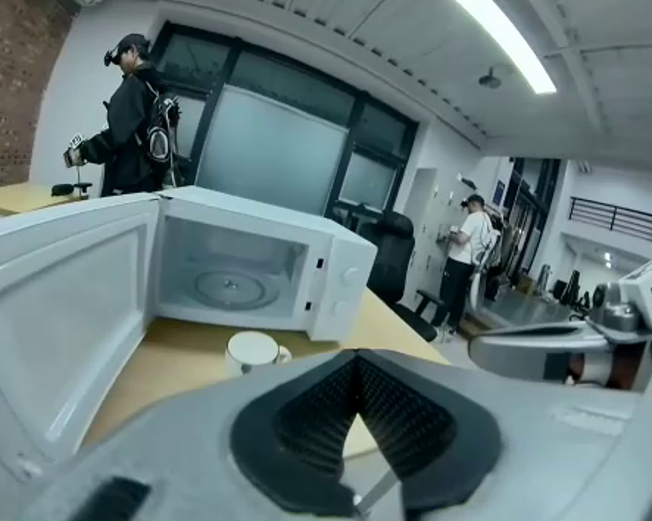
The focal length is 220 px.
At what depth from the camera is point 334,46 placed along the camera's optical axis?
1.836 metres

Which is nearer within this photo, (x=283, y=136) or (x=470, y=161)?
(x=283, y=136)

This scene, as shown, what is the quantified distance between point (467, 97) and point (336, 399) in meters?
3.502

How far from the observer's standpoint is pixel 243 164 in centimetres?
239.2

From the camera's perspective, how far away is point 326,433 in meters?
0.080

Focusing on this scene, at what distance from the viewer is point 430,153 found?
2759mm

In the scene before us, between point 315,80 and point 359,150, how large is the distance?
1.103 m

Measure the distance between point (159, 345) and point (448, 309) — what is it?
8.960 feet

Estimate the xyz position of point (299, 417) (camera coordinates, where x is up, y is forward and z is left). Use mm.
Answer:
(-54, 68, 10)

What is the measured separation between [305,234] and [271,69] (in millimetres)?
2870

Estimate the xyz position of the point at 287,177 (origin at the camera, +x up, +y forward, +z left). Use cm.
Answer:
(101.9, 261.5, 48.3)

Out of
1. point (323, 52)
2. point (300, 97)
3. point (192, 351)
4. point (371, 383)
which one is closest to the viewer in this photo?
point (371, 383)

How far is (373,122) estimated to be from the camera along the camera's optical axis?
106.87 inches

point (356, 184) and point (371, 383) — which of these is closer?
point (371, 383)

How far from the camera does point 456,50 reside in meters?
1.426

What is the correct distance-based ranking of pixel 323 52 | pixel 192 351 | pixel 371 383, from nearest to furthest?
1. pixel 371 383
2. pixel 192 351
3. pixel 323 52

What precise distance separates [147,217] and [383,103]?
3332 mm

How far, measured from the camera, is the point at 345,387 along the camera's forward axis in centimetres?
9.7

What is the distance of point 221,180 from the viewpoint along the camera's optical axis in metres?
2.368

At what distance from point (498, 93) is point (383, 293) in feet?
8.933

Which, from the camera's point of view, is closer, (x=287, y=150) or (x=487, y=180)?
(x=287, y=150)

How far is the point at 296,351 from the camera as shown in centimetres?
45.2

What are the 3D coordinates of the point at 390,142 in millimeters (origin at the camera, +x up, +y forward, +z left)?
(1732, 2886, -926)
